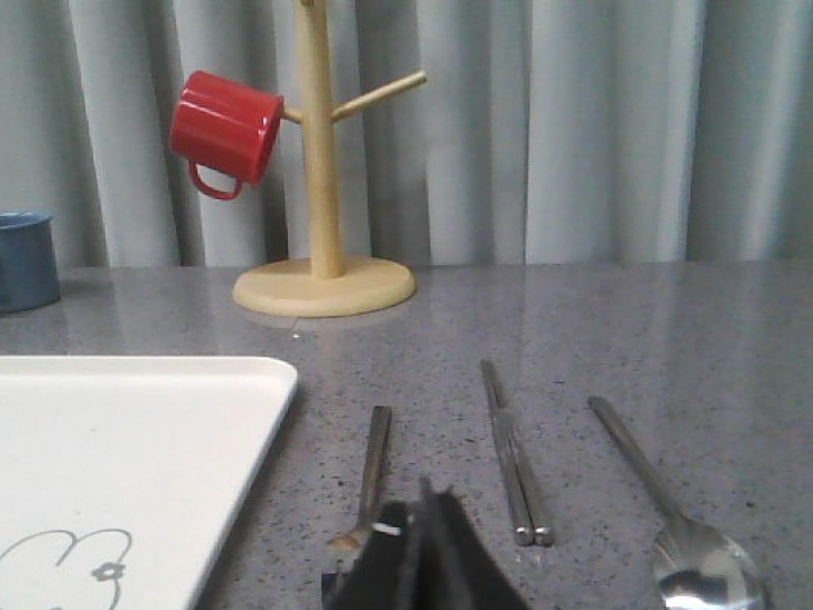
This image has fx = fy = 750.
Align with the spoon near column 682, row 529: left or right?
Right
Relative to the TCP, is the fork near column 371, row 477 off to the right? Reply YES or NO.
NO
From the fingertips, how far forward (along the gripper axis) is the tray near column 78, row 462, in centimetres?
21.7 cm
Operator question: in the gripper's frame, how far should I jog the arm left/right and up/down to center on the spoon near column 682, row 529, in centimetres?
10.0 cm right, 9.5 cm down
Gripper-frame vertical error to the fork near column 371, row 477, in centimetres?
9.9 cm down
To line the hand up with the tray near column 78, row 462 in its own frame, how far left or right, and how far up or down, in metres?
0.160 m left, 0.104 m down
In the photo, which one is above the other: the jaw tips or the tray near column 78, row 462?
The tray near column 78, row 462
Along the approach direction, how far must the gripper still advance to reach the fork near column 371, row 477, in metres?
0.194 m
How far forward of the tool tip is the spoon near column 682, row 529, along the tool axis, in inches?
5.9 in
